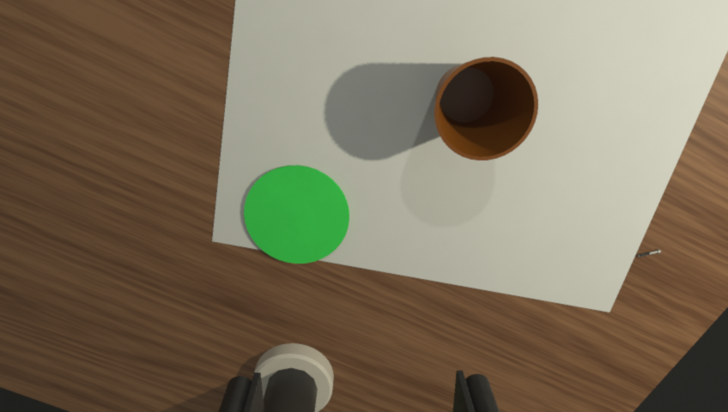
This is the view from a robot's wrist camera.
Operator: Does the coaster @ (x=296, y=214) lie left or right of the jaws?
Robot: Left
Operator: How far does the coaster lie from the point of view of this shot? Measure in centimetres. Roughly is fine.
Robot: Approximately 48 centimeters
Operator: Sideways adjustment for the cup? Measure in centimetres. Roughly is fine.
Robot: 12 centimeters to the right
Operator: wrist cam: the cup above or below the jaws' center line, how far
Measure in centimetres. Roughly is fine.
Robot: 1 centimeter up
